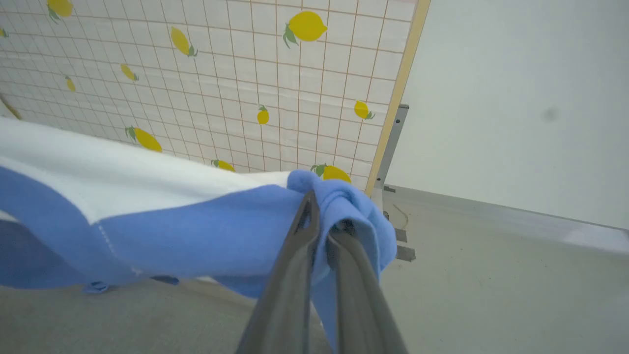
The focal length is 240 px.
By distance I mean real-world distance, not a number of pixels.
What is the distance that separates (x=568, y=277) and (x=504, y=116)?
1.801 feet

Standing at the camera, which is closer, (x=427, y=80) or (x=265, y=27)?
(x=265, y=27)

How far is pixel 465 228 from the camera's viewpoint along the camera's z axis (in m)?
0.826

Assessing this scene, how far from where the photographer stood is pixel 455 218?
2.826ft

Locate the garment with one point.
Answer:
[122, 187]

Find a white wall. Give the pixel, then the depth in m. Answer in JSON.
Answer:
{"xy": [515, 98], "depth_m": 0.596}

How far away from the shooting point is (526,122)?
24.60 inches

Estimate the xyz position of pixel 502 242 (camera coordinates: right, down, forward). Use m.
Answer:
(0.632, 0.219, 0.794)

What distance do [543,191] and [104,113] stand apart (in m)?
1.384

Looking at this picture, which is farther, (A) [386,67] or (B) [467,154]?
(B) [467,154]

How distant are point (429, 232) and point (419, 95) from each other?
448 mm

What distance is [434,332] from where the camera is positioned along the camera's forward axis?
0.572 metres

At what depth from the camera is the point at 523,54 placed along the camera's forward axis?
0.536 m

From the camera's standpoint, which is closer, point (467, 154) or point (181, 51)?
point (181, 51)

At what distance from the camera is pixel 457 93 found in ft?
2.031

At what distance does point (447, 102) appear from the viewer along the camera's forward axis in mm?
637

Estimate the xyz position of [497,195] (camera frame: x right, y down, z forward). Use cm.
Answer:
(60.4, 6.3, 78.4)

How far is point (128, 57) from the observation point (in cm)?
56.9

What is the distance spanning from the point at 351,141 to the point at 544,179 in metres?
0.632
